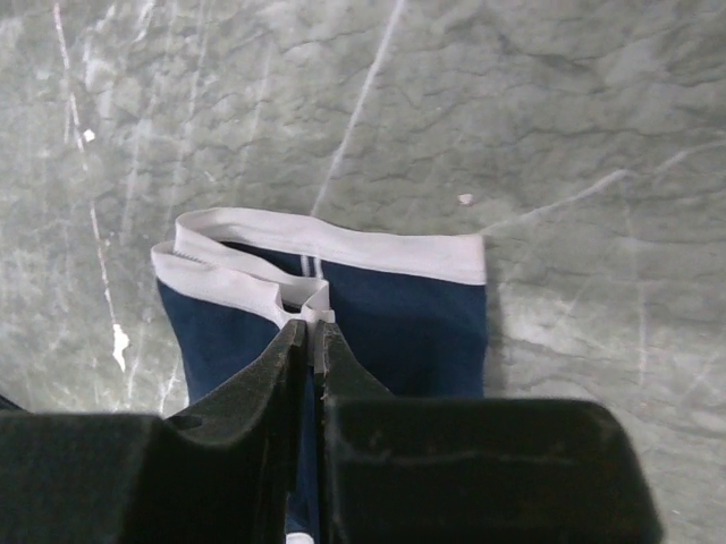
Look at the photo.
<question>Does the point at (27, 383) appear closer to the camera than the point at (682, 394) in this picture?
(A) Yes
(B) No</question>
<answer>B</answer>
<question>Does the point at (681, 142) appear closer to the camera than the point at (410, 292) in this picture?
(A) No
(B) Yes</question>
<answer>B</answer>
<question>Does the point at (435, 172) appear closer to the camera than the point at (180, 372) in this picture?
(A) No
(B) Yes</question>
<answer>B</answer>
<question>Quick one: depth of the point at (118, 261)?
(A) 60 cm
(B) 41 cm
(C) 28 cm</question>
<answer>C</answer>
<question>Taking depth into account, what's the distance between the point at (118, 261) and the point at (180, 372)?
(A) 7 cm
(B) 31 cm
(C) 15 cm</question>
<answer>A</answer>
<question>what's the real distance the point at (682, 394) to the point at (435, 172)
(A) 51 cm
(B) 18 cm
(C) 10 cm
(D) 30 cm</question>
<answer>C</answer>
